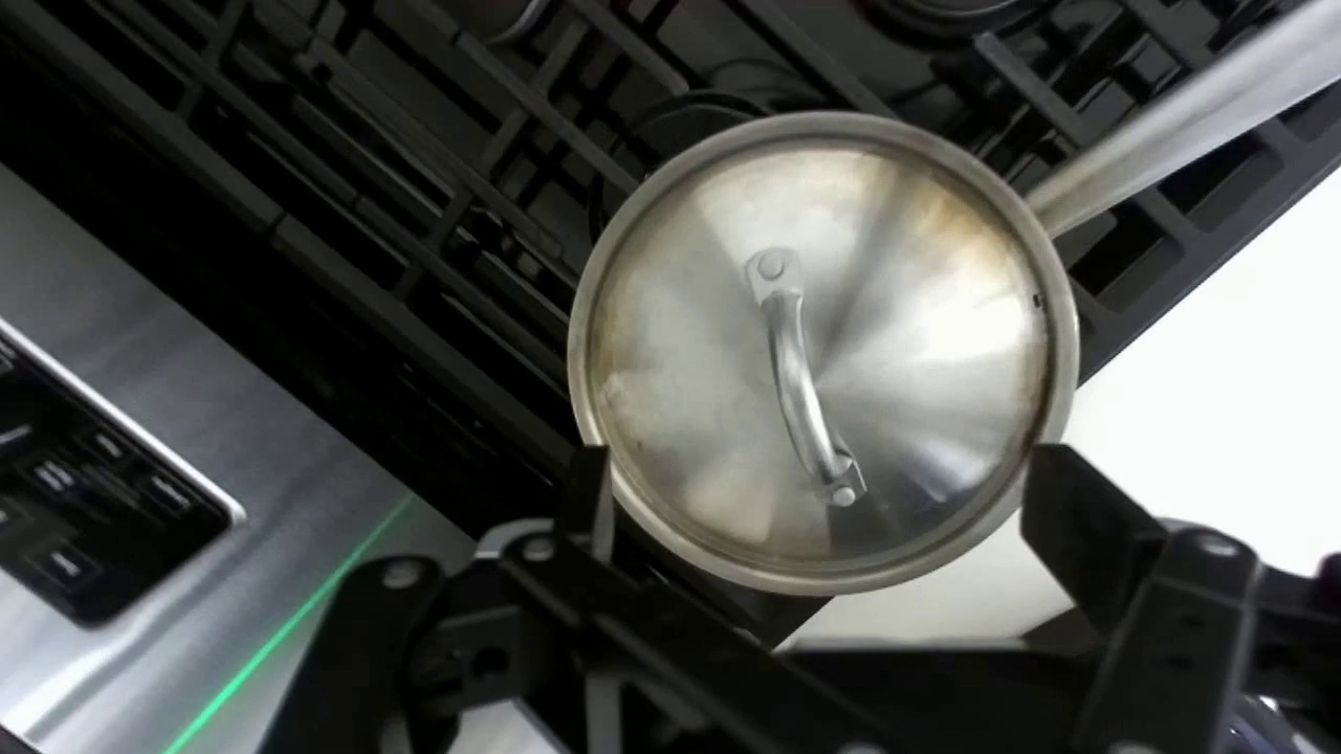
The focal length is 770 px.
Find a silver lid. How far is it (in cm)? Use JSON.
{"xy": [821, 336], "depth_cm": 26.4}
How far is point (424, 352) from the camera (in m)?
0.425
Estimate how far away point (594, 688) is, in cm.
9.7
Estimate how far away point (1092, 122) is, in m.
0.352
